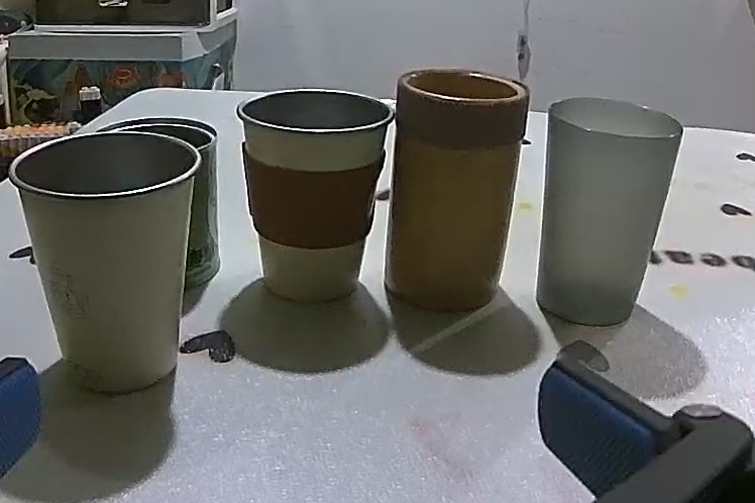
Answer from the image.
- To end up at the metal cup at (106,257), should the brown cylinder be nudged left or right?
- Left
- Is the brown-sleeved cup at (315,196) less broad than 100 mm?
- Yes
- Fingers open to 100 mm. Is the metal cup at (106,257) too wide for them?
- No
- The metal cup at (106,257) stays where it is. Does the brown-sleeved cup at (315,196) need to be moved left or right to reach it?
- Left
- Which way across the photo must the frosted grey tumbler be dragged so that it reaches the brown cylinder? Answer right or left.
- Left
